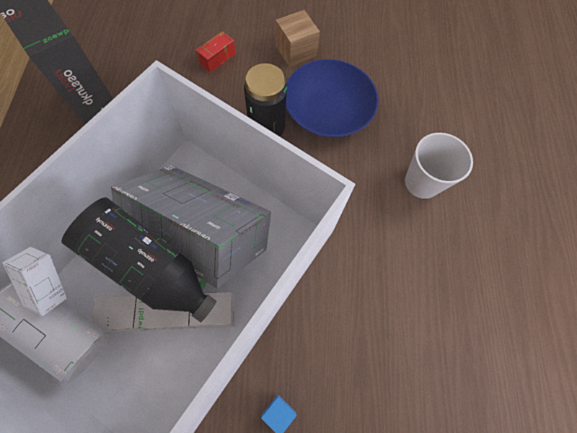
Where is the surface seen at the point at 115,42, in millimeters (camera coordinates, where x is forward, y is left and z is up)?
(688, 331, 332)

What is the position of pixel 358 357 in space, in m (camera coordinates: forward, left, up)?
(0.502, -0.098, -0.197)

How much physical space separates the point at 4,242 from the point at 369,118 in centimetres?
53.8

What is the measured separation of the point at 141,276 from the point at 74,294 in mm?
213

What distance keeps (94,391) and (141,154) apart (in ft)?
1.08

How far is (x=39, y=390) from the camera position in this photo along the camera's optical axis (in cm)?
42.8

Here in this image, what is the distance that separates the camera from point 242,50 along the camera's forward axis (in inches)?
27.24

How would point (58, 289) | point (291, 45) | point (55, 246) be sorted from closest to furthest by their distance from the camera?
1. point (58, 289)
2. point (55, 246)
3. point (291, 45)

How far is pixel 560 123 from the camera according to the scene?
2.157 feet

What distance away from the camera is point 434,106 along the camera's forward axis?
2.169 ft

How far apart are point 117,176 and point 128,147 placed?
0.05 m

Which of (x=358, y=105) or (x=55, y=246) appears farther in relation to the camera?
(x=358, y=105)

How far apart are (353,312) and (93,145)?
0.41m

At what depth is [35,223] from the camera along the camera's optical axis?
0.43m

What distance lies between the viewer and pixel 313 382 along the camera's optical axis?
48.9 cm

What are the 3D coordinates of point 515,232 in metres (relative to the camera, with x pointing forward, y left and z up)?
(0.578, -0.365, -0.026)

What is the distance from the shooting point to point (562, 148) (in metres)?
0.64

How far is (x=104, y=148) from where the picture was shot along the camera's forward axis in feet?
1.51

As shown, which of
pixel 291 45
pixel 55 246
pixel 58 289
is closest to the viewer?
pixel 58 289

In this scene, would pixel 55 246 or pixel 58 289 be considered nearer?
pixel 58 289

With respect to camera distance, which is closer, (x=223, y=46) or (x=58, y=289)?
(x=58, y=289)

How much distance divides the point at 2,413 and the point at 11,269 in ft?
0.45

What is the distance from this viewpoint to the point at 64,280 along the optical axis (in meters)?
0.52
